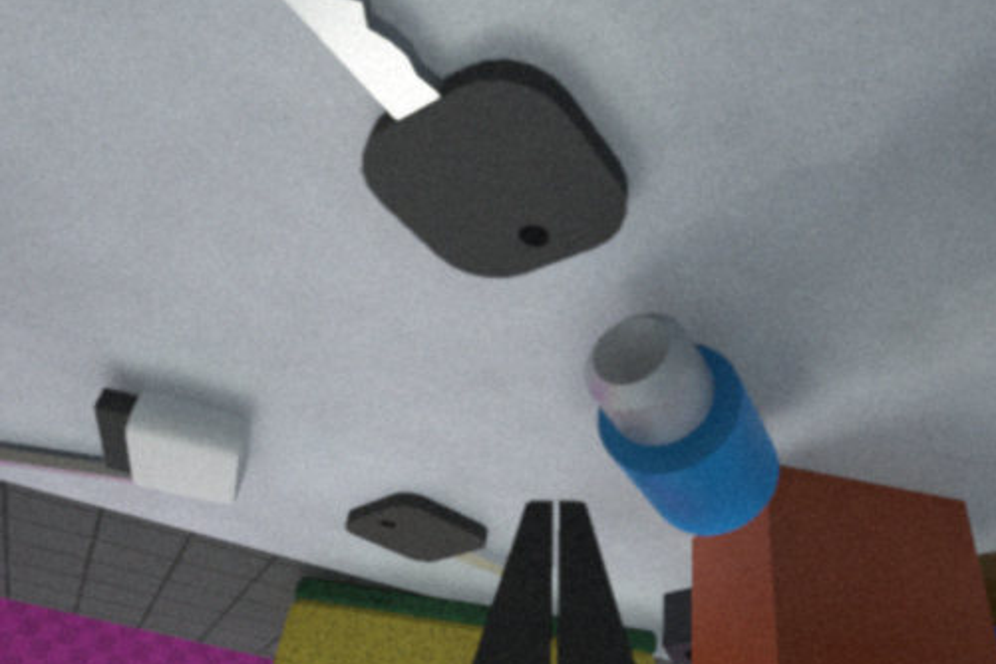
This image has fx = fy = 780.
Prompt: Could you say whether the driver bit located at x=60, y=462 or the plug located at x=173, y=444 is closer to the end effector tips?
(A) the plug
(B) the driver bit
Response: A

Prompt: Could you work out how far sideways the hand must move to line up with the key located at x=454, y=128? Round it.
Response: 1 cm left.

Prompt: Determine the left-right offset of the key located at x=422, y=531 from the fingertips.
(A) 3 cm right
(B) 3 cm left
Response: B

